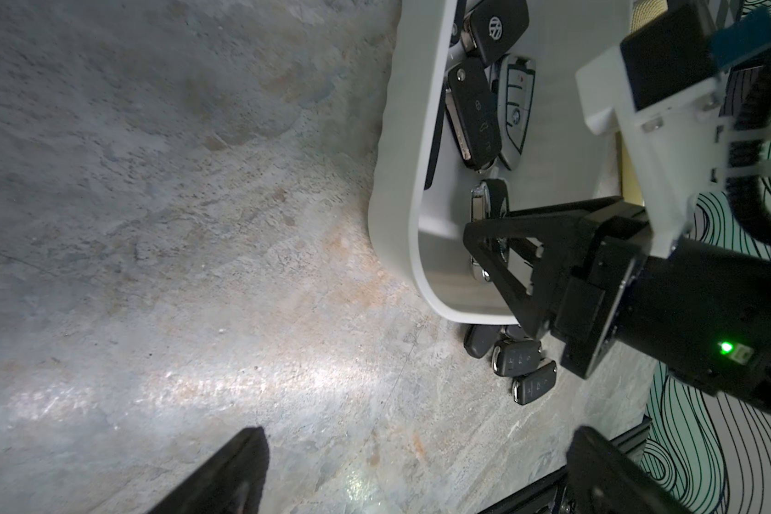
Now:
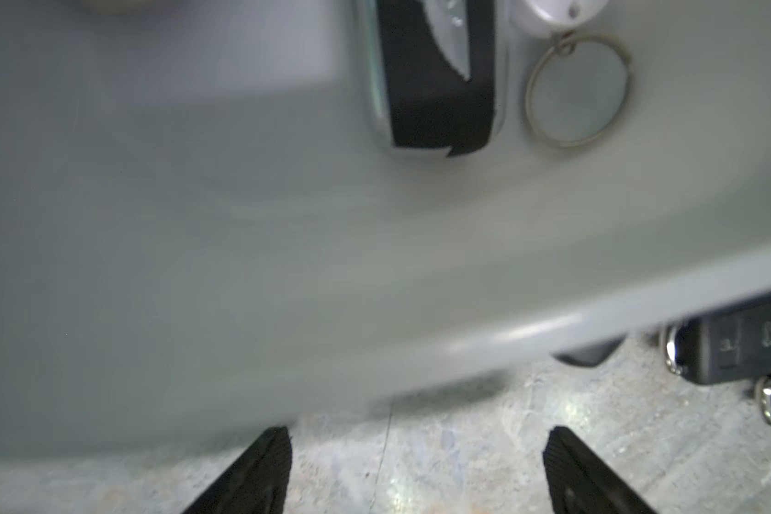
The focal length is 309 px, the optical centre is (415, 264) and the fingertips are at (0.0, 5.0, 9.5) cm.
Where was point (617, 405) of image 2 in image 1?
[473, 385]
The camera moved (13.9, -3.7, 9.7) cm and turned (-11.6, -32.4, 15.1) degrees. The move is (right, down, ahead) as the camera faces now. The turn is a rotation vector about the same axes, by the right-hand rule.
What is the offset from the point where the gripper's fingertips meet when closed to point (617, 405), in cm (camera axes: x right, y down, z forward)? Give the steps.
Match in image 1: (473, 385)
Lens distortion: small
With the camera's turn undone = (473, 385) rotated by (11.6, 32.4, -15.1) degrees = (725, 294)
Disparity in y = 294 - 405 = -111 px
Pixels from centre = 294 - 264 = 30 px
Depth = (focal length * move down - pixels from centre * move ahead) / disparity = (309 * (-3.7) - 30 * 9.7) / (-111) = (-1143.3 - 291) / (-111) = -1434.3 / (-111) = 12.9 cm
Right of the camera ~ 8.5 cm
Down from the camera ~ 5.5 cm
Offset = (right, down, depth) - fingertips = (8.5, 5.5, 12.9) - (0.0, 5.0, 9.5) = (8.5, 0.5, 3.4) cm
Would closing now pinch that exact spot? no
